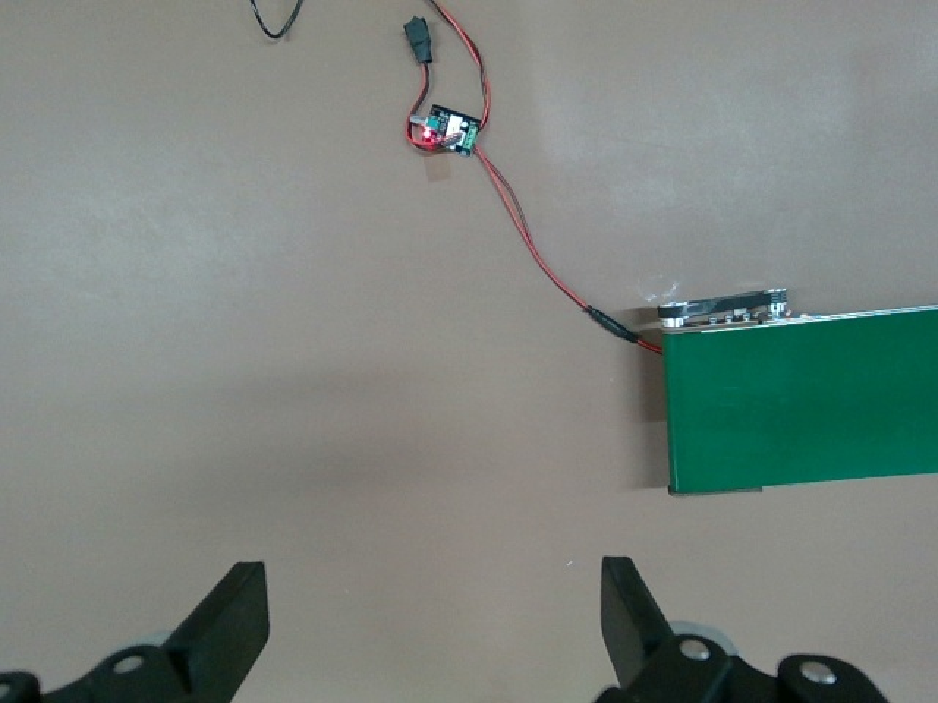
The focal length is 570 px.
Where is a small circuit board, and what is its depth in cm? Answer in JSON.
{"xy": [450, 128], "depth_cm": 53.1}
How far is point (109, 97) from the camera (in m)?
0.556
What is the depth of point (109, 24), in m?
0.543
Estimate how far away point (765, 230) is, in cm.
54.2
